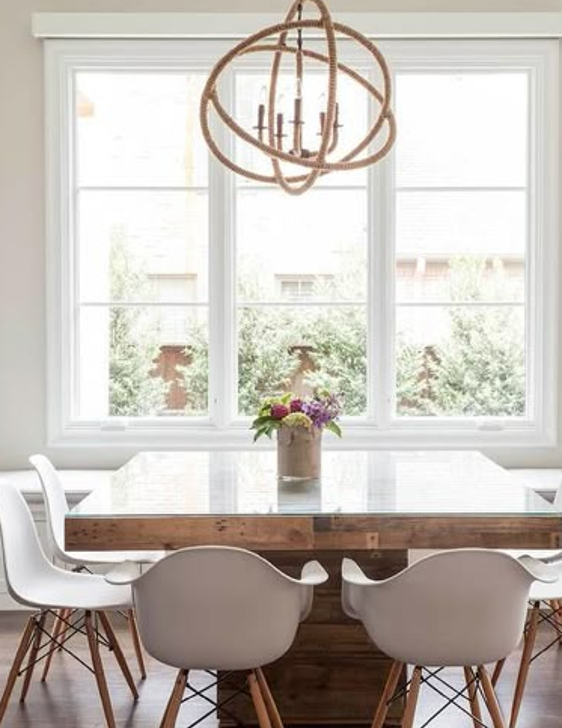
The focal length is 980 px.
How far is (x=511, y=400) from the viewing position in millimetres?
5330

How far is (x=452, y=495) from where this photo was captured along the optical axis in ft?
10.1

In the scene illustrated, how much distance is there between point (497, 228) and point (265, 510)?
300cm

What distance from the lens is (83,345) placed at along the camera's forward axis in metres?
5.40

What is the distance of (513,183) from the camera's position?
531cm

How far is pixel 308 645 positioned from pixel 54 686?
108cm

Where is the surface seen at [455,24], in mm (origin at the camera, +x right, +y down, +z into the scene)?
(913, -1768, 5141)

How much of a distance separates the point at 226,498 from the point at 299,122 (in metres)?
1.26

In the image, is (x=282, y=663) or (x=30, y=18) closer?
(x=282, y=663)

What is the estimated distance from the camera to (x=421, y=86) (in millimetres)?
5300

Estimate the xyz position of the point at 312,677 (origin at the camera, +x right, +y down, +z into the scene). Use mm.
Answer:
(108, 1068, 3295)

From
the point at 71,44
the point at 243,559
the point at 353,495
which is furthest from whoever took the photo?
the point at 71,44

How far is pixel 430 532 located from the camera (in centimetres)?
275

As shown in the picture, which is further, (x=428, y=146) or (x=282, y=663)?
(x=428, y=146)

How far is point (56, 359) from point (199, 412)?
819 mm

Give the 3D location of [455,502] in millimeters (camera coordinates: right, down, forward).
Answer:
(529, 419, 2932)

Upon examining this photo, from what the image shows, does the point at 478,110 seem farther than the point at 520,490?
Yes

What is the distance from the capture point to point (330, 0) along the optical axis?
5.23 m

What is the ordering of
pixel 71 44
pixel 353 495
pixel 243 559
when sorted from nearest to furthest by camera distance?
pixel 243 559, pixel 353 495, pixel 71 44

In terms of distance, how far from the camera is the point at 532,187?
17.2 ft

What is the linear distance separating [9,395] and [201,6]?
90.7 inches

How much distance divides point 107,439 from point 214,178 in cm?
152

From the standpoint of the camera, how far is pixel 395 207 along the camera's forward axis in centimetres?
531
